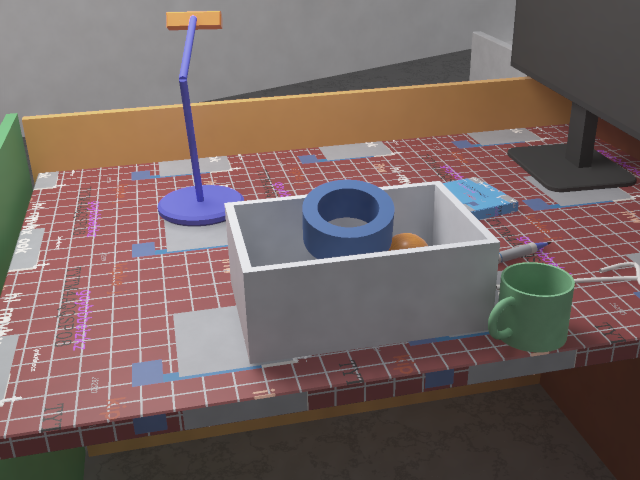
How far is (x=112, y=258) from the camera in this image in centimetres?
112.8

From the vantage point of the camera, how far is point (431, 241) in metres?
1.083

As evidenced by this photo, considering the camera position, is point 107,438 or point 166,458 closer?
point 107,438

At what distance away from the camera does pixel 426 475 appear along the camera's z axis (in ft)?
5.537

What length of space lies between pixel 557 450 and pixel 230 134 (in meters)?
1.035

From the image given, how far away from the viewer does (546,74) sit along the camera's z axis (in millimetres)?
1469

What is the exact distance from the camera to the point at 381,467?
1713 millimetres

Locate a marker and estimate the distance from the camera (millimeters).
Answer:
(520,251), 1093 millimeters

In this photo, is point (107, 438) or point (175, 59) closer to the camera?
point (107, 438)

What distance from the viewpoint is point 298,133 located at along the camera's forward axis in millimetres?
1541

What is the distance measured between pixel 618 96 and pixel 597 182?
170mm

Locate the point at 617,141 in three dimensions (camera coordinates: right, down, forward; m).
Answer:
(0.595, -0.197, 1.517)

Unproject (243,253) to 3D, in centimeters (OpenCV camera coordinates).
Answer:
(-8.8, 1.5, 86.7)

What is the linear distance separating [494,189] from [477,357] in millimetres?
481

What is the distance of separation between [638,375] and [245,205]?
3.197 feet

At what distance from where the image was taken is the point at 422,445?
177.6cm

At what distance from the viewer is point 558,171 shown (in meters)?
1.383

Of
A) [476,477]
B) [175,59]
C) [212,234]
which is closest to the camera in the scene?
[212,234]
